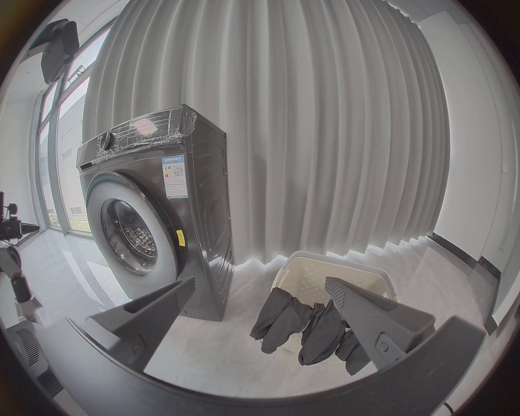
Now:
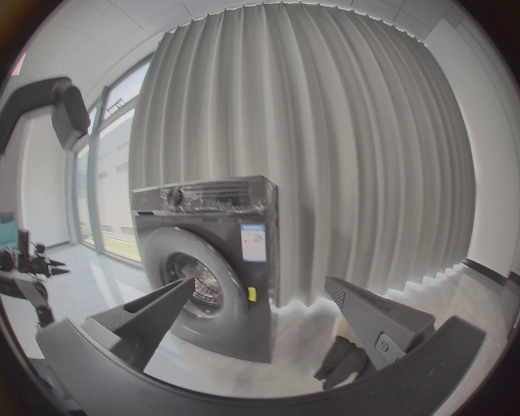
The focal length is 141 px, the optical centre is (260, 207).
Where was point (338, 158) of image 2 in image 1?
[295, 108]
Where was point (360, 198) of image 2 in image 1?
[318, 151]
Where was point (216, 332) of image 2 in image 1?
[158, 285]
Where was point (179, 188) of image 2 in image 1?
[112, 131]
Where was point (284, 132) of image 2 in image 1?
[237, 77]
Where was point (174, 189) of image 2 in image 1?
[107, 133]
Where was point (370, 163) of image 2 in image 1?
[331, 116]
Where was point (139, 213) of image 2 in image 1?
[82, 168]
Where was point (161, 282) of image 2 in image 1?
[104, 238]
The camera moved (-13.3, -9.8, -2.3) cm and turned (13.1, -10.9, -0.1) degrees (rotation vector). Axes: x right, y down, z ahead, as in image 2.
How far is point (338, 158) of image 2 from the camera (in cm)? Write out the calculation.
Same point in image 1: (295, 108)
Lens distortion: too large to triangulate
Depth by eye ≈ 74.9 cm
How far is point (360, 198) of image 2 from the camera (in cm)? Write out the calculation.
Same point in image 1: (318, 151)
Lens distortion: too large to triangulate
Depth by eye ≈ 74.5 cm
